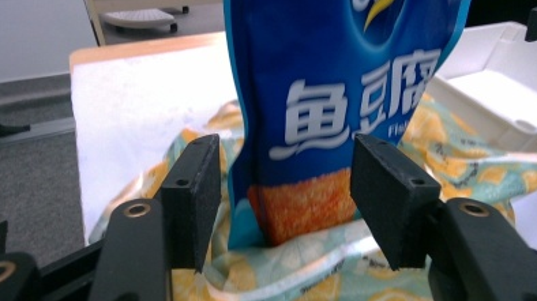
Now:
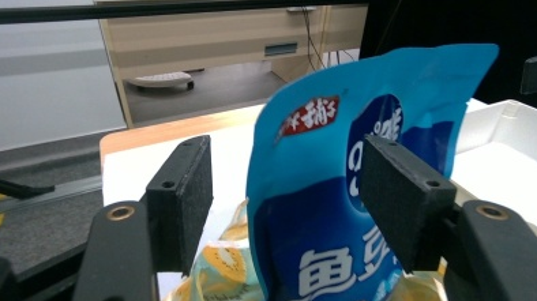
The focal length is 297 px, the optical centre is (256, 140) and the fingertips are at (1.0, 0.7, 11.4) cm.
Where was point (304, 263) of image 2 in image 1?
[293, 97]
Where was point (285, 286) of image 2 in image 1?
[268, 126]
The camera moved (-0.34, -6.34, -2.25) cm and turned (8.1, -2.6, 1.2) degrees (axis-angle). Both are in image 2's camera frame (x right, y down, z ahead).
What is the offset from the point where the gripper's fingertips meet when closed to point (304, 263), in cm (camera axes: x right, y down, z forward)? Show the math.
Same point in image 1: (293, 97)
Lens distortion: small
Without the rotation = (293, 97) rotated by (-8.1, 2.6, -1.2) degrees = (306, 138)
Parallax in y = 138 - 263 = -125 px
Pixels from centre = 138 - 140 = -2 px
Depth = (focal length * move down - pixels from centre * move ahead) / parallax = (297 * (-6.34) - (-2) * (-2.25)) / (-125) = (-1882.98 - 4.5) / (-125) = -1887.48 / (-125) = 15.1 cm
Right of the camera = (x - centre x) * depth / focal length = (304 - 256) * 15.1 / 297 = 2.4 cm
Down from the camera = (y - centre y) * depth / focal length = (263 - 140) * 15.1 / 297 = 6.3 cm
From the fingertips = (right, down, depth) - fingertips = (2.4, 6.3, 15.1) - (1.0, 0.7, 11.4) = (1.4, 5.6, 3.7) cm
Between the fingers? no
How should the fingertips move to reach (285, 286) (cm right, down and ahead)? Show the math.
Same point in image 1: (268, 126)
Lens distortion: small
Without the rotation = (268, 126) rotated by (-8.1, 2.6, -1.2) degrees = (282, 168)
Parallax in y = 168 - 286 = -118 px
Pixels from centre = 168 - 140 = 28 px
Depth = (focal length * move down - pixels from centre * move ahead) / parallax = (297 * (-6.34) - 28 * (-2.25)) / (-118) = (-1882.98 - (-63)) / (-118) = -1819.98 / (-118) = 15.4 cm
Right of the camera = (x - centre x) * depth / focal length = (285 - 256) * 15.4 / 297 = 1.5 cm
Down from the camera = (y - centre y) * depth / focal length = (286 - 140) * 15.4 / 297 = 7.6 cm
From the fingertips = (right, down, depth) - fingertips = (1.5, 7.6, 15.4) - (1.0, 0.7, 11.4) = (0.5, 6.9, 4.0) cm
Between the fingers? no
